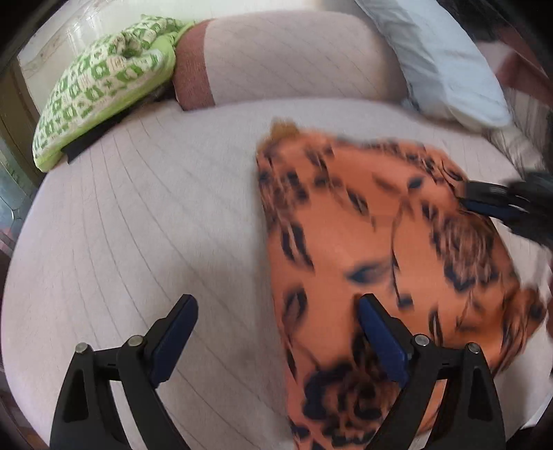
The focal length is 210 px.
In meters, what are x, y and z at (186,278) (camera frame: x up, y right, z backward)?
(-0.035, -0.075, -0.165)

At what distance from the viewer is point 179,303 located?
0.10 metres

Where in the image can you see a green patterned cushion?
[100, 80]

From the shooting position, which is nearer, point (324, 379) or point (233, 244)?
point (324, 379)

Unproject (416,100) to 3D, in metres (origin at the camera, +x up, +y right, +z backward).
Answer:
(0.262, 0.270, -0.275)

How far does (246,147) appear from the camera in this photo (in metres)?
0.25

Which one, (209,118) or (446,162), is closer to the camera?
(446,162)

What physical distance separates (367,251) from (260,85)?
390mm

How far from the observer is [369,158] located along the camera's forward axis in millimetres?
170

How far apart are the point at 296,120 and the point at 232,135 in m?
0.10

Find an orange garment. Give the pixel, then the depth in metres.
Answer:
(380, 242), 0.116 metres

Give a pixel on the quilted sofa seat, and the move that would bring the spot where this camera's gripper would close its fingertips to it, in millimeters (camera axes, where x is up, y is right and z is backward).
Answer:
[138, 225], offset (48, -151, -68)

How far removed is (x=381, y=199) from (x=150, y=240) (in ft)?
0.69

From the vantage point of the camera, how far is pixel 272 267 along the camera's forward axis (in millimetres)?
127

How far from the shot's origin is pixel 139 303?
15.4 cm

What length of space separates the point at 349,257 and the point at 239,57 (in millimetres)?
415

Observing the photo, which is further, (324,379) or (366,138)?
(366,138)

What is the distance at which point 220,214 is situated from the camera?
0.20 meters

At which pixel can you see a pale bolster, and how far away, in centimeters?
(294, 59), 30.0 centimeters

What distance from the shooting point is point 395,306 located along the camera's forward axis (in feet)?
0.33

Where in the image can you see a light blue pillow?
[442, 59]

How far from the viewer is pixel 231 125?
290mm
